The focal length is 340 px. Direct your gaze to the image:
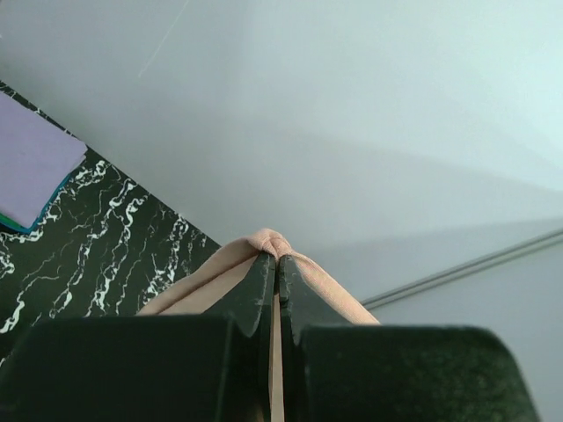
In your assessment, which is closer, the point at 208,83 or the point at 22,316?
the point at 22,316

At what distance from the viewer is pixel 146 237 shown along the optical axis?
2.611 ft

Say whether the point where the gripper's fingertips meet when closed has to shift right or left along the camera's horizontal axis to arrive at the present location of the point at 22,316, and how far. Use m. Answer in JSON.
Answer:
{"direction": "left", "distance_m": 0.404}

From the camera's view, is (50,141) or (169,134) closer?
(50,141)

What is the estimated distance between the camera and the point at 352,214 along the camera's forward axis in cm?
90.2

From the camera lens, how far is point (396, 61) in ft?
2.055

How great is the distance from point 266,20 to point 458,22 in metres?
0.329

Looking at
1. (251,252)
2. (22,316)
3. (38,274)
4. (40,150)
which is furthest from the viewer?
(40,150)

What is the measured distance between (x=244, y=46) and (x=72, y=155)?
15.75 inches

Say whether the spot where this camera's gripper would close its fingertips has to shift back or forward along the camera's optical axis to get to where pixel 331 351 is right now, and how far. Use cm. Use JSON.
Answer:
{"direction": "back", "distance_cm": 11.6}

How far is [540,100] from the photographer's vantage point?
0.677 m

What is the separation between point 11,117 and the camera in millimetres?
607

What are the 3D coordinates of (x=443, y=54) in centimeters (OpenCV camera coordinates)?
(29.3, -29.0, 61.8)

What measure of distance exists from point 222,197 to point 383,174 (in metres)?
0.402

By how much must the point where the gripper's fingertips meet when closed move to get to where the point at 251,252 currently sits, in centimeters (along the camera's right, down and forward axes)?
(-1.2, -0.2, 0.5)

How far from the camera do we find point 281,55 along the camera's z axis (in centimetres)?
62.5

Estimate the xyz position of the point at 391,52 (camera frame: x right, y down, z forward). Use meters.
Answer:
(0.196, -0.293, 0.615)

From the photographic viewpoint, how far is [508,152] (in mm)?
762

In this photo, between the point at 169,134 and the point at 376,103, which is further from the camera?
the point at 169,134

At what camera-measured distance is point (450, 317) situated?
1.010 meters

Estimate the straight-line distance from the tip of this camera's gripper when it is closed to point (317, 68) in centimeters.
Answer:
57.5

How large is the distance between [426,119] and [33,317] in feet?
2.632

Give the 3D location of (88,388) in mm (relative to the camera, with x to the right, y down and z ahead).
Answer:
(-18, 16, 31)

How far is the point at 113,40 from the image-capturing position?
2.016 feet

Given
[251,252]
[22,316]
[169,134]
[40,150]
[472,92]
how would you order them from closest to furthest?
[251,252]
[22,316]
[40,150]
[472,92]
[169,134]

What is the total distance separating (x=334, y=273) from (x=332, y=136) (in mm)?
500

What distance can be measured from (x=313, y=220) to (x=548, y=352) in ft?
2.231
